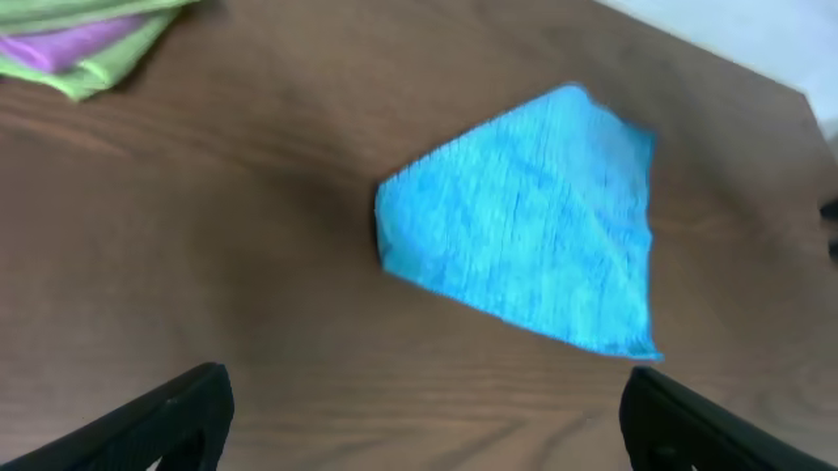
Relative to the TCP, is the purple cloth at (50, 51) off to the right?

Nope.

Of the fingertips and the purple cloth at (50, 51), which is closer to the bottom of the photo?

The fingertips.

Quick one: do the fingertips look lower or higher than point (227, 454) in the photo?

Higher.

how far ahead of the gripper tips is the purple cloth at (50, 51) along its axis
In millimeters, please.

178 millimeters.

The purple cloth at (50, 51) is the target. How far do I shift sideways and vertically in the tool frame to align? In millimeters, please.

Left by 202 millimeters, up by 62 millimeters.

